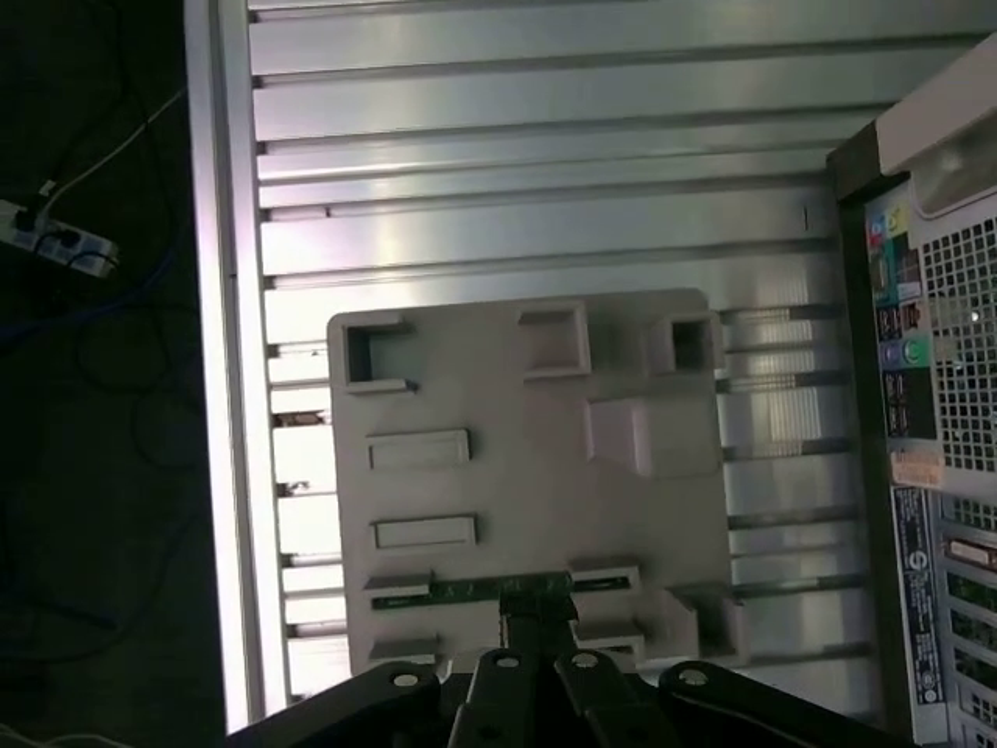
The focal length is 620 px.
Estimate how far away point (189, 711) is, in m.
1.14
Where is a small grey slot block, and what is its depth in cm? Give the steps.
Location: (427, 451)
Opposite edges: (367, 455), (468, 447)
Size in pixels = sqrt((468 - 367)^2 + (455 - 447)^2) = 101 px
Actual size ≈ 5.5 cm
Distance = focal length * actual size / size in pixels = 620 * 5.5 / 101 = 33.8 cm
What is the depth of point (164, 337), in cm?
116.0
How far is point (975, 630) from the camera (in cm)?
31.2
